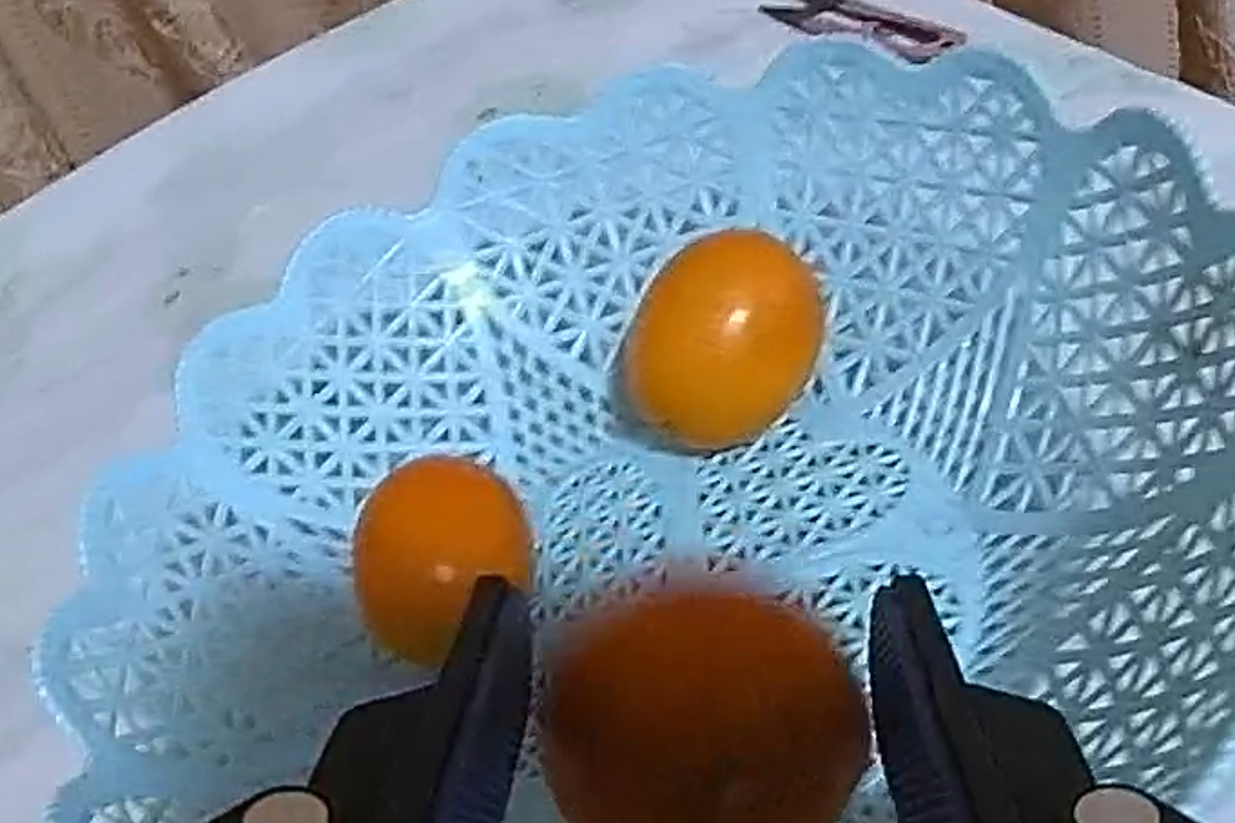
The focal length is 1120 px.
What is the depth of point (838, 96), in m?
0.233
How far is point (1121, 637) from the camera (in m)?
0.149
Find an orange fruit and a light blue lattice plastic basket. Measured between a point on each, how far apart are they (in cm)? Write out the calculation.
Orange fruit: pixel (726, 332), depth ≈ 21.0 cm
Light blue lattice plastic basket: pixel (1049, 423), depth ≈ 19.1 cm
Difference in the image plane ≈ 5.9 cm
Depth difference = 21.0 - 19.1 = 1.9 cm
Straight-line distance = sqrt(difference in the image plane^2 + depth difference^2) = sqrt(5.9^2 + 1.9^2) = 6.2 cm
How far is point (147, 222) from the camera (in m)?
0.433
